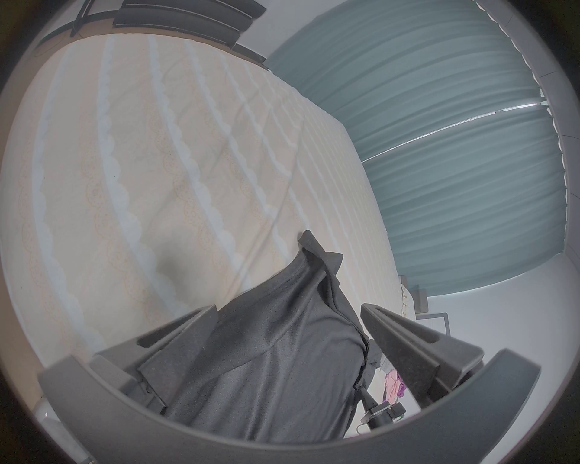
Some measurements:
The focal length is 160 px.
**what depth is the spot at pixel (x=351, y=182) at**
roughly 60.4 cm

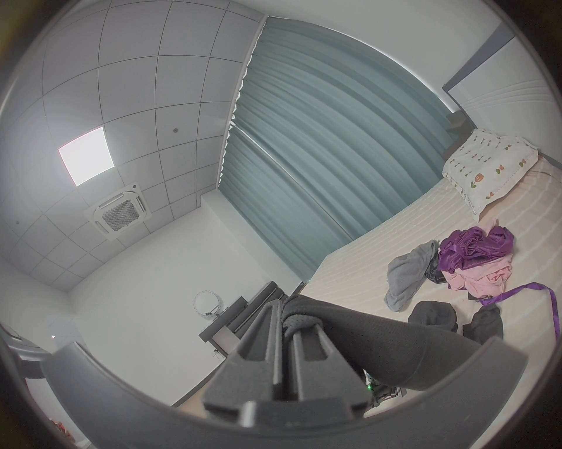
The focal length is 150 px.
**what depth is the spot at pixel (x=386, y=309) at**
roughly 49.1 cm

